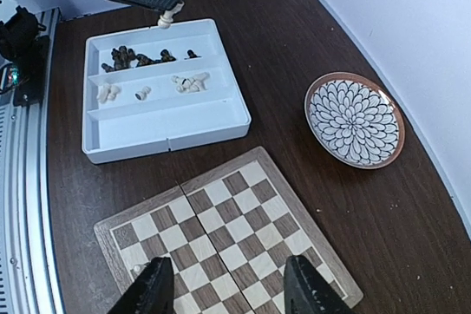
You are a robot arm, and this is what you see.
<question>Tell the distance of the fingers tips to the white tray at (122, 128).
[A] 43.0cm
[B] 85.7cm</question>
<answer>[A] 43.0cm</answer>
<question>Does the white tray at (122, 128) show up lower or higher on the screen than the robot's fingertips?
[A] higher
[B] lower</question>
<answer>[A] higher</answer>
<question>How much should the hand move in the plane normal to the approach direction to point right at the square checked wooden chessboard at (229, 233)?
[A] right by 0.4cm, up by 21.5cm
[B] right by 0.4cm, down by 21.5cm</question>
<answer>[B] right by 0.4cm, down by 21.5cm</answer>
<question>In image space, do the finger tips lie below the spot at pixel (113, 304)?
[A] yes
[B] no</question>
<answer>[B] no</answer>
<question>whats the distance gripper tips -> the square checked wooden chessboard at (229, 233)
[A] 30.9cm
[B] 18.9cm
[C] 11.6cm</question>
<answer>[A] 30.9cm</answer>
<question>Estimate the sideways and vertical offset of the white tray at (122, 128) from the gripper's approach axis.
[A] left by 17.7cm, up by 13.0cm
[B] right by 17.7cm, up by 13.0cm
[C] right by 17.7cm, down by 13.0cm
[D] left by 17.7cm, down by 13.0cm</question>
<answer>[D] left by 17.7cm, down by 13.0cm</answer>
